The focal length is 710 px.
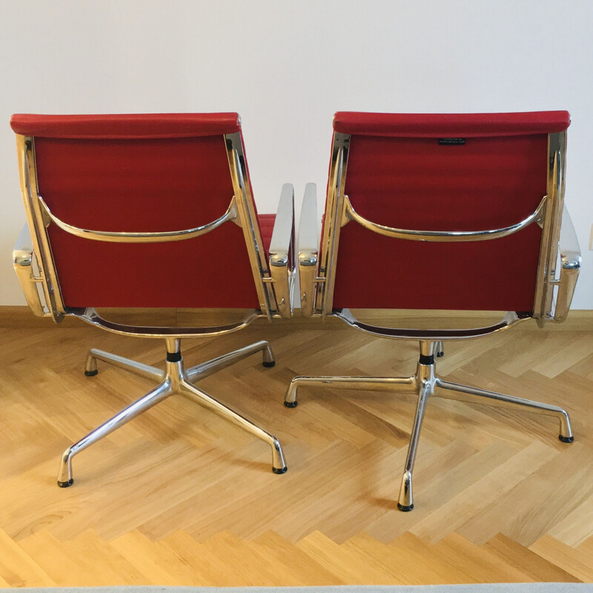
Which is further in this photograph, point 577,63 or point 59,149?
point 577,63

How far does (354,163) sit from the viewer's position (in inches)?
59.7

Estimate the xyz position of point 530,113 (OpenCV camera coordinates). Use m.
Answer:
(0.46, -0.36, 1.41)

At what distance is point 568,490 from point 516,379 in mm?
596

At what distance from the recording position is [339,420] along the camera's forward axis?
2107 mm

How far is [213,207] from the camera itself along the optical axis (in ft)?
5.15

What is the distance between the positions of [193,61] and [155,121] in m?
1.03

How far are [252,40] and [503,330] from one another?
128 centimetres

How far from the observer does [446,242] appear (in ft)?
5.25

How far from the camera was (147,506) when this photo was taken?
175 centimetres

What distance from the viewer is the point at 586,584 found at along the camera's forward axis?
1484mm

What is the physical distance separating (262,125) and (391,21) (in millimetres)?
537

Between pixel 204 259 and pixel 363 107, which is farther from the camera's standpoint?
pixel 363 107

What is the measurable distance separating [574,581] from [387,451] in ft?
1.96

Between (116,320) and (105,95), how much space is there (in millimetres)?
827

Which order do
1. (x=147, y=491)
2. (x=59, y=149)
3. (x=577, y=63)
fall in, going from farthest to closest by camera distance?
1. (x=577, y=63)
2. (x=147, y=491)
3. (x=59, y=149)

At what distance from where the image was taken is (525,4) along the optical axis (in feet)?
7.44

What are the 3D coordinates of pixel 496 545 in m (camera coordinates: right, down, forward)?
(0.45, 0.56, 1.61)

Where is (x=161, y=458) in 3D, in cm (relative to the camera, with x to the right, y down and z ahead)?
(-37, 44, 194)

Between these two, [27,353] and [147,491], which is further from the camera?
[27,353]

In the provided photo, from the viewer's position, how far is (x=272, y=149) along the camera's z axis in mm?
2480

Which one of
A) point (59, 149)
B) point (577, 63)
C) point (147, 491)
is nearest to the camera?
point (59, 149)

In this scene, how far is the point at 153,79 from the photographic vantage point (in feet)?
7.82
